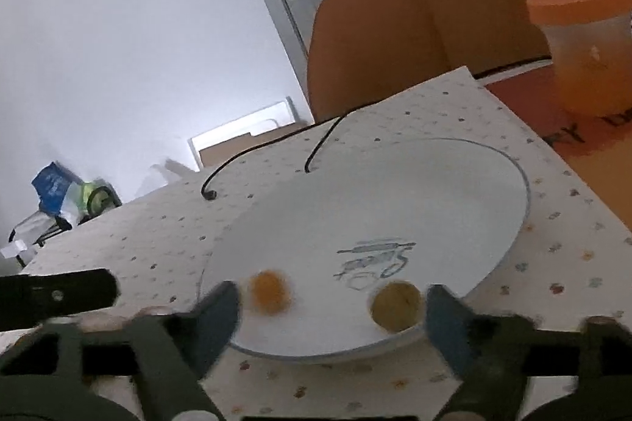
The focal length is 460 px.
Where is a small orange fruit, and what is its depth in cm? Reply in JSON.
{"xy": [270, 290], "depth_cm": 25.8}
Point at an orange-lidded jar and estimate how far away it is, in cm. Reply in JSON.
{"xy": [587, 42], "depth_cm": 30.8}
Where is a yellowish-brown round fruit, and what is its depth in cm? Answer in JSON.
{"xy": [395, 303], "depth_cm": 21.8}
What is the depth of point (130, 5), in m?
1.601
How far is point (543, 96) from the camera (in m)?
0.416
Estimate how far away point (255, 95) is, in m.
1.750
